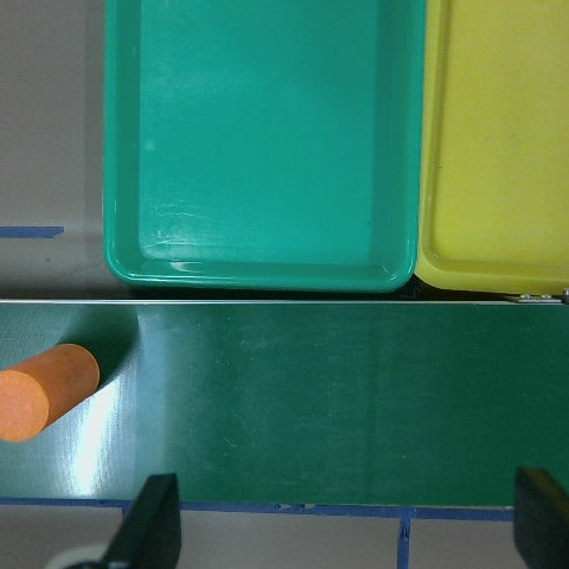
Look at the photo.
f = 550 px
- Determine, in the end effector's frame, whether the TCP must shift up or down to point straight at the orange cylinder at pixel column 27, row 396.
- down
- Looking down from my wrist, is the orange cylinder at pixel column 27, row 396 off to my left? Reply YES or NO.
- YES
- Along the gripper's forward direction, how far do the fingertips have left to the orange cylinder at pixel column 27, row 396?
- 0.168 metres
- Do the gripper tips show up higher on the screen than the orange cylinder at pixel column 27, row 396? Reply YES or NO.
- NO
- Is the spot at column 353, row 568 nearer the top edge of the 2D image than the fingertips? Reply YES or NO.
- NO
